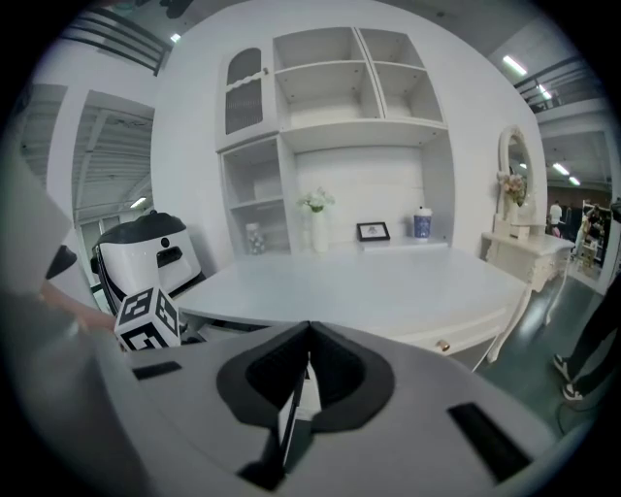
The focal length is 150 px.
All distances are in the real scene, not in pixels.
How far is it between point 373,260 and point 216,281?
0.532 meters

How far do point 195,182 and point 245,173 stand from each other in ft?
1.618

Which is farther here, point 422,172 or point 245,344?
point 422,172

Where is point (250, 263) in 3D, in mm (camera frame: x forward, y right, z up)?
(573, -257, -57)

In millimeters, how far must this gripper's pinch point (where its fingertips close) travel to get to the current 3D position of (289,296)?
227

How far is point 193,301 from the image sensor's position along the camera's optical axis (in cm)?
31.6

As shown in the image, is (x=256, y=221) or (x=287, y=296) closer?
(x=287, y=296)

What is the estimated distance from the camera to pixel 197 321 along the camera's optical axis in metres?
0.382

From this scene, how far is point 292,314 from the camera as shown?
0.259 m

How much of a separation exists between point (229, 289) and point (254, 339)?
0.363 metres

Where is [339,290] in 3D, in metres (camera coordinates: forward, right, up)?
(0.325, 0.059, -0.094)

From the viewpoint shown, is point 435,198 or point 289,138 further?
point 435,198

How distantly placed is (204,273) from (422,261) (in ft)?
4.606

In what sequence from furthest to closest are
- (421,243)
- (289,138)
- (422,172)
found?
1. (422,172)
2. (421,243)
3. (289,138)

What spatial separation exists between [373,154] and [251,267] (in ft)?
2.601

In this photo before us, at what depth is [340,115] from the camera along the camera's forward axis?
607 mm

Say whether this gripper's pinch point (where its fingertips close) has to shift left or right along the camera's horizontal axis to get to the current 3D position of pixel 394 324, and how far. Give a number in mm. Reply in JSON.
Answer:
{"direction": "right", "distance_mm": 147}

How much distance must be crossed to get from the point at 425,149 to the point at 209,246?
4.866 ft

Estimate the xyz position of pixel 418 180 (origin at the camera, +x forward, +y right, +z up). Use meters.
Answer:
(0.649, 0.574, 0.380)

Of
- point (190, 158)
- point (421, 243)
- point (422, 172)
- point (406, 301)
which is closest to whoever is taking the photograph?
point (406, 301)

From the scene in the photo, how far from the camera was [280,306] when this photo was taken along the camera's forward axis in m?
0.290

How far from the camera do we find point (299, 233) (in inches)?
25.98

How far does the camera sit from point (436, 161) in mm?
500

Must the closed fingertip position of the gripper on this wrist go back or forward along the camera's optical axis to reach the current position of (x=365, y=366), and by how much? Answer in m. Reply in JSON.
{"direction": "back", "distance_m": 0.054}

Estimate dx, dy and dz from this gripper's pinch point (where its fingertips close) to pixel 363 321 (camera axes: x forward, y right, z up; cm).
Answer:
(11.6, 9.1, -6.8)

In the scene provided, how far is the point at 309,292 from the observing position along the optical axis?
33.2 cm

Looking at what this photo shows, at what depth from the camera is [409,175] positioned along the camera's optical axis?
2.135ft
